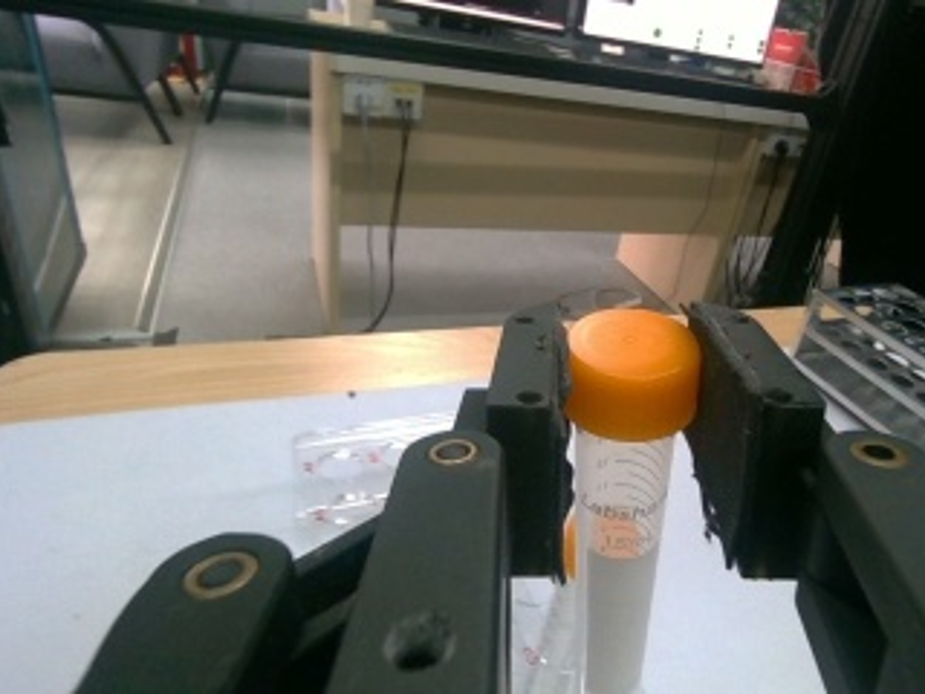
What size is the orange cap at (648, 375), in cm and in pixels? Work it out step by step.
Real span ≈ 2.0 cm
Opposite edges: (574, 373), (699, 378)
Span in the image = √((699 - 574)² + (378 - 373)²) = 125 px
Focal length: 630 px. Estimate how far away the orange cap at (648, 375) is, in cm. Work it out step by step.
Depth = focal length × real span / span in the image = 630 × 2.0 / 125 = 10.1 cm
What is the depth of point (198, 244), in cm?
204.0
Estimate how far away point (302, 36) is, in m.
0.984
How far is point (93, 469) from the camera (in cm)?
30.4
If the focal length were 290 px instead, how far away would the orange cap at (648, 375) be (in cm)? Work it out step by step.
Depth = focal length × real span / span in the image = 290 × 2.0 / 125 = 4.6 cm
